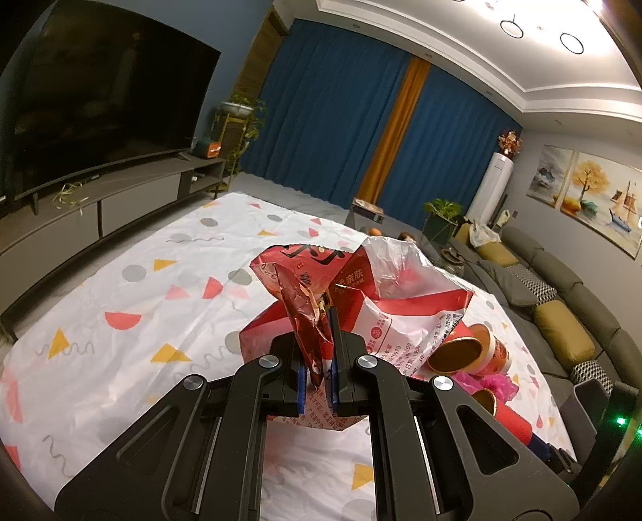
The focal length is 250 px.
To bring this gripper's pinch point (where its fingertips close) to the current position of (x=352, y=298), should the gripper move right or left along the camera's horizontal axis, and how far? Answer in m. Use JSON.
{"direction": "right", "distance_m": 0.018}

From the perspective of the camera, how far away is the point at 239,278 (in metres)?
0.290

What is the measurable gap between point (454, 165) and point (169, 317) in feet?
11.605

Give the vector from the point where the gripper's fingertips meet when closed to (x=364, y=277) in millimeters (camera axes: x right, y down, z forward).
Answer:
(26, -22, 4)

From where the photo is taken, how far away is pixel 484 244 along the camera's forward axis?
220.1cm

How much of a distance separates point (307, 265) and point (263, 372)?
0.219 ft

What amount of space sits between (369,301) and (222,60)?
2366 millimetres

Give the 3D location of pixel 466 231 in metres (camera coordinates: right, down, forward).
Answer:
(1.701, -0.276, 2.438)

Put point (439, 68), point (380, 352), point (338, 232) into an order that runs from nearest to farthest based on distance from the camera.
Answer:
1. point (380, 352)
2. point (338, 232)
3. point (439, 68)

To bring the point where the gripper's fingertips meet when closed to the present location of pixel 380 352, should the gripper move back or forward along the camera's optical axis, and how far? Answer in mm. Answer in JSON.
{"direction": "back", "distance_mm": 20}

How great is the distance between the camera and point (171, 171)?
49.17 inches

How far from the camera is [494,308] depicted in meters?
0.506

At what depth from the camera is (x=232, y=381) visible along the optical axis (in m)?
0.064

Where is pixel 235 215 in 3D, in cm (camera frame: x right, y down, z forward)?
(-15.6, -7.6, 44.1)

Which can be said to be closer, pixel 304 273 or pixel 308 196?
pixel 304 273

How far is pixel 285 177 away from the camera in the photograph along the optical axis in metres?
3.120

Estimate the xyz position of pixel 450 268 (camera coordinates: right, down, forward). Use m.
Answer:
(0.548, 0.055, 0.908)

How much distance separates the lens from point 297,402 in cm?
6.3

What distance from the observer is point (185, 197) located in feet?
4.938

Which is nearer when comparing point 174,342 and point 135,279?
point 174,342

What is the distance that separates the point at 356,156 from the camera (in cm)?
293.2

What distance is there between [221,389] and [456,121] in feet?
11.900

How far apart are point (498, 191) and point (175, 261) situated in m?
3.571

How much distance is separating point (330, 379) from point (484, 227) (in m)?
3.012

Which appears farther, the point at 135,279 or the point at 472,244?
the point at 472,244

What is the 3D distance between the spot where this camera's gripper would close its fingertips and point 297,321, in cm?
4.7

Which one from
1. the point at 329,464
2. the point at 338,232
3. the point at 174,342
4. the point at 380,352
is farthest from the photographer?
the point at 338,232
